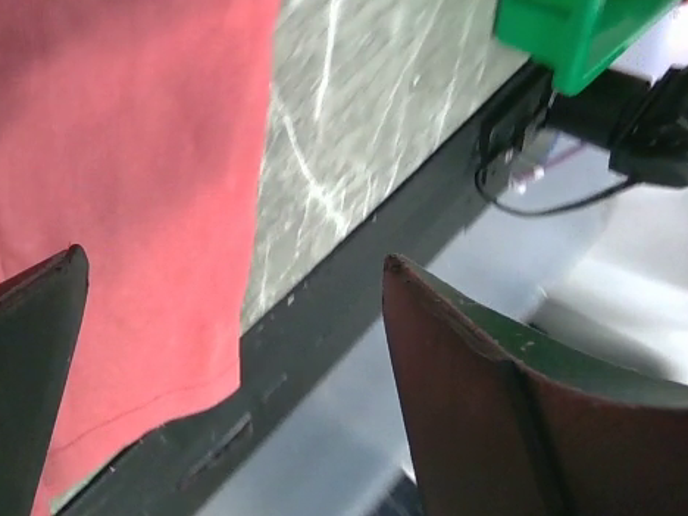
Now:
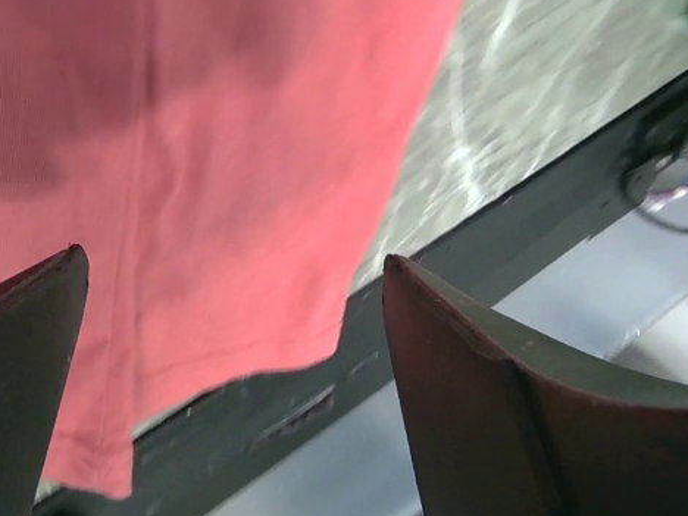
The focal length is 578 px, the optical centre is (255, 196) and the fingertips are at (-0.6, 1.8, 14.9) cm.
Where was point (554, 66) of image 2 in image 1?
[384, 103]
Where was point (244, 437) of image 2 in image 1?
[174, 478]
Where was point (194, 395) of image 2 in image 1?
[112, 455]
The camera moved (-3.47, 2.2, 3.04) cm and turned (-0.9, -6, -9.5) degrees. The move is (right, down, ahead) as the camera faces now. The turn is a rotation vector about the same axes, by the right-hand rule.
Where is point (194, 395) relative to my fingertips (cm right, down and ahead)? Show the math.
Same point in image 1: (112, 455)
Lens distortion: small
Corrected for the turn = (112, 455) rotated by (0.9, 6, 9.5) degrees = (137, 417)
Shift in x = 137 - 194 = -57 px
Pixels from centre = 137 - 255 = -118 px
Depth = (focal length * move right - pixels from centre * move ahead) / shift = (578 * (-3.47) - (-118) * 3.04) / (-57) = (-2005.66 - (-358.72)) / (-57) = -1646.94 / (-57) = 28.9 cm
Right of the camera = (x - centre x) * depth / focal length = (194 - 255) * 28.9 / 578 = -3.0 cm
Down from the camera = (y - centre y) * depth / focal length = (395 - 196) * 28.9 / 578 = 9.9 cm
Offset = (right, down, depth) - fingertips = (-3.0, 9.9, 28.9) - (-0.6, 1.8, 14.9) = (-2.4, 8.1, 14.0) cm
Is that point where the fingertips would close? no
